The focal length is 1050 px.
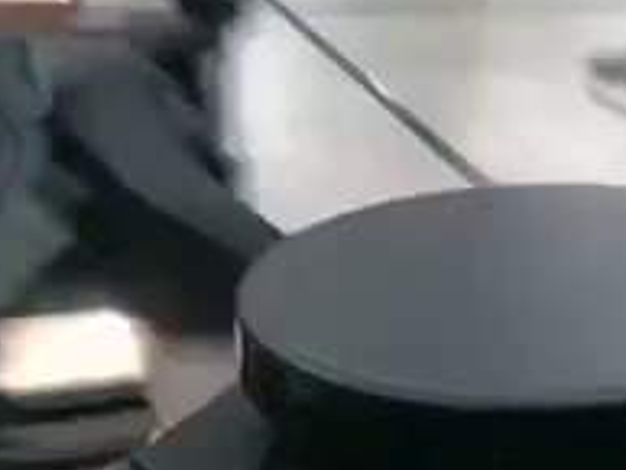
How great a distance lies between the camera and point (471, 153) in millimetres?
3479

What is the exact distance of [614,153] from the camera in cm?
351.0

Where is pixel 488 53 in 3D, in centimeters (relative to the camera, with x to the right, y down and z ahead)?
(77.1, -79.2, 452.7)

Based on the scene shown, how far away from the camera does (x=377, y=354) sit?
7.6cm

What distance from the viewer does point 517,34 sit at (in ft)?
15.753

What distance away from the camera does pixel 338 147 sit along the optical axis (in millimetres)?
3587

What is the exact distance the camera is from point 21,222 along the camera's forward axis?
0.719ft

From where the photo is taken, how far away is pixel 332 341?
7.9 cm

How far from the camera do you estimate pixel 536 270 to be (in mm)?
86

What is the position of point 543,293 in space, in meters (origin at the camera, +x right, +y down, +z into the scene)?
(0.018, 0.005, 0.082)

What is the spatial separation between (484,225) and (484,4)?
530.2 centimetres

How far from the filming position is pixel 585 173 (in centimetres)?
334.8

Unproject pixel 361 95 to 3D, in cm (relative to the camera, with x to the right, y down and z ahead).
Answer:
(19.9, -54.1, 407.7)

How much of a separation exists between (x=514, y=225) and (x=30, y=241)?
144 millimetres
